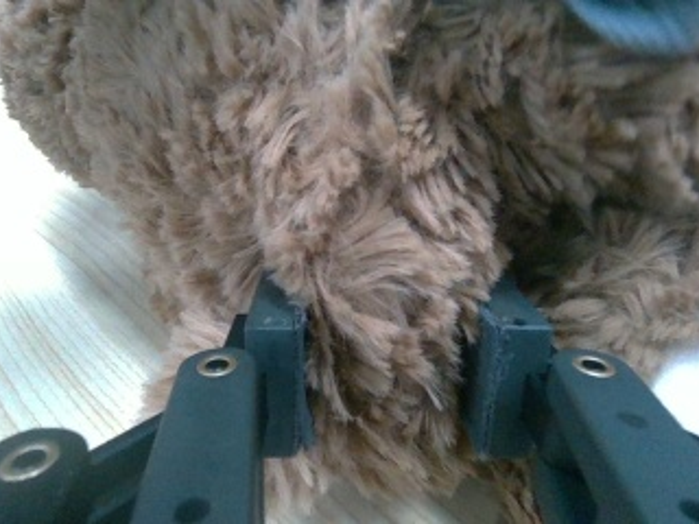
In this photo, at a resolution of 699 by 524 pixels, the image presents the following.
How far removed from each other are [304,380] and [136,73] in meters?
0.078

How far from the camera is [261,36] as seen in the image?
0.277ft

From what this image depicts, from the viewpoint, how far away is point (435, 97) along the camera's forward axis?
0.257 ft

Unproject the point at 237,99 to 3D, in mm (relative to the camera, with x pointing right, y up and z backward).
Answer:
(-21, 30, -88)

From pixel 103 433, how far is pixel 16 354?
64mm

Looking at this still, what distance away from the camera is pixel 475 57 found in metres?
0.075

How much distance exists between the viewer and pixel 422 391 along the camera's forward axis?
84 mm

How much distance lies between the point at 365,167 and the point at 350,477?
5.8cm

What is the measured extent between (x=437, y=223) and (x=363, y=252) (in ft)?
0.043

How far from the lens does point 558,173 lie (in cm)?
8.2

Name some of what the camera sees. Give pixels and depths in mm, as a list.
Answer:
- brown plush toy (387,164): 79 mm

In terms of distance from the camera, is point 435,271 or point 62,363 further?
point 62,363

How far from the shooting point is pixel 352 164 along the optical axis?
7.9 cm

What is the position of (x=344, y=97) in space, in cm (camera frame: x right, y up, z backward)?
(-0.1, 2.7, -7.8)

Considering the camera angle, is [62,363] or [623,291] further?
[62,363]

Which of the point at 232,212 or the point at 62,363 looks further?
the point at 62,363

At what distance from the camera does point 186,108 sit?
9.5 cm

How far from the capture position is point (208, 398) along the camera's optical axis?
0.063m
